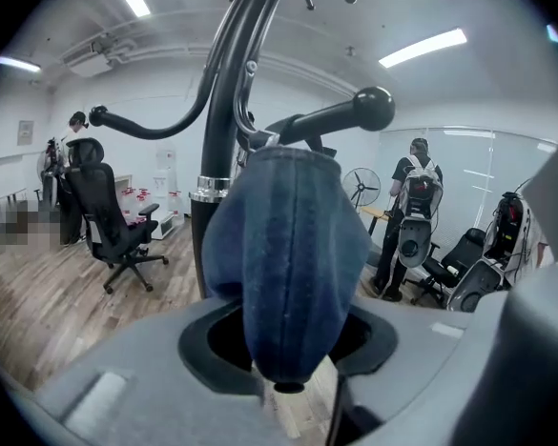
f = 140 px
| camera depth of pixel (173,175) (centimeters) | 213.3 |
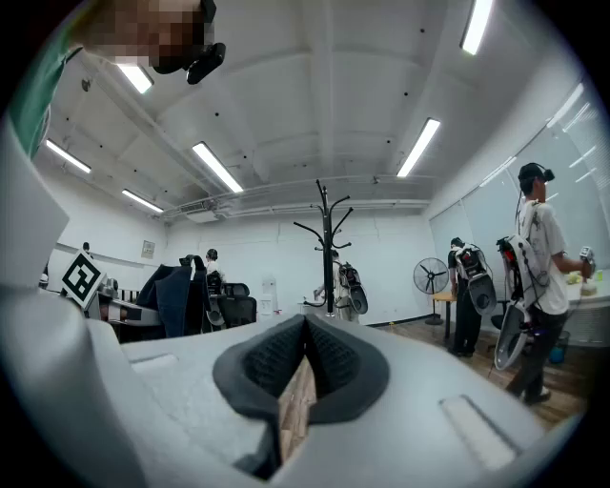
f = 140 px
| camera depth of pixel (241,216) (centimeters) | 397.5 |
